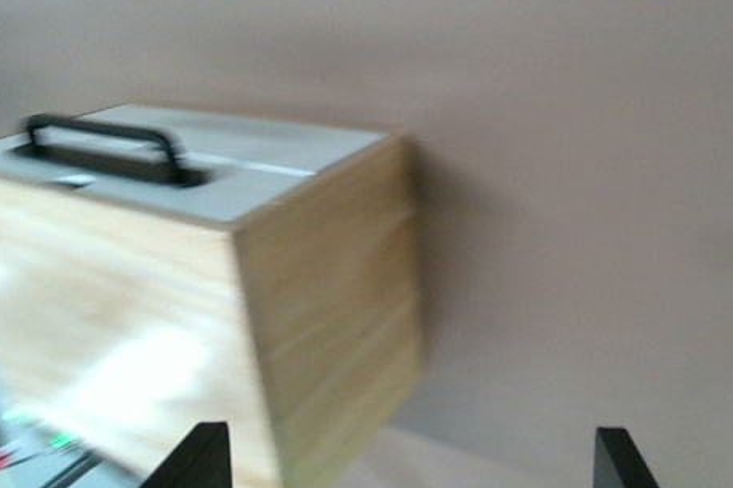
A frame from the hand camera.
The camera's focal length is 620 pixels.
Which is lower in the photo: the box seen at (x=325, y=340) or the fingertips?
the fingertips
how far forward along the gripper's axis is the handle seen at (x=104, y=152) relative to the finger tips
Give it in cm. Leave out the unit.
33.5
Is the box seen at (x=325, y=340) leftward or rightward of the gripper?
left
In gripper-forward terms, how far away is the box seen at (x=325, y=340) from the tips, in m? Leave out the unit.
0.300
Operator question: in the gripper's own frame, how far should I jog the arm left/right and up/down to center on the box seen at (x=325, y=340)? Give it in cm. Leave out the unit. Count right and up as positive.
-8.7, -7.1
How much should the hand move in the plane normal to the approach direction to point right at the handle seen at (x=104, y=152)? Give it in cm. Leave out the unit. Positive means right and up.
-26.6, 7.0
